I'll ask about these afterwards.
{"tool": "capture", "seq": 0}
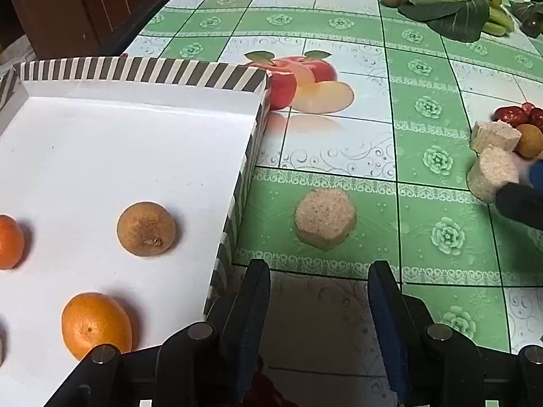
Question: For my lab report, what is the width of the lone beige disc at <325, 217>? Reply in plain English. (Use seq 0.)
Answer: I'd say 3.1 centimetres.

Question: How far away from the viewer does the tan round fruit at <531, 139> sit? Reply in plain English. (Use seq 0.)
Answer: About 19.1 centimetres.

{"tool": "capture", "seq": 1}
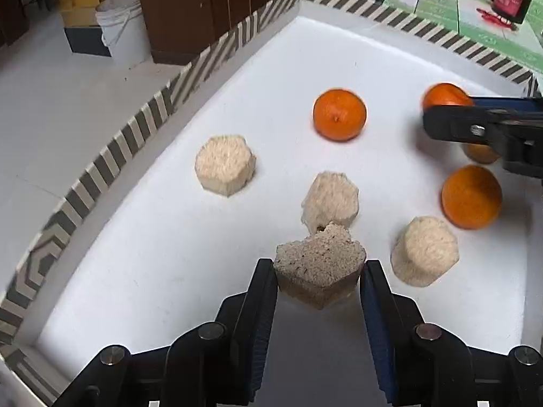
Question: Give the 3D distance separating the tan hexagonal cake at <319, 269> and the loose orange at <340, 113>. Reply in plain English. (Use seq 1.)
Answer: I'd say 9.6 centimetres.

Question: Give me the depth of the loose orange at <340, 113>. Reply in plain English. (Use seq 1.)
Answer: Roughly 18.0 centimetres.

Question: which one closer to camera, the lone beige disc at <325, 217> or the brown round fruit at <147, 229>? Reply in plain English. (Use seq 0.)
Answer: The brown round fruit, by the look of it.

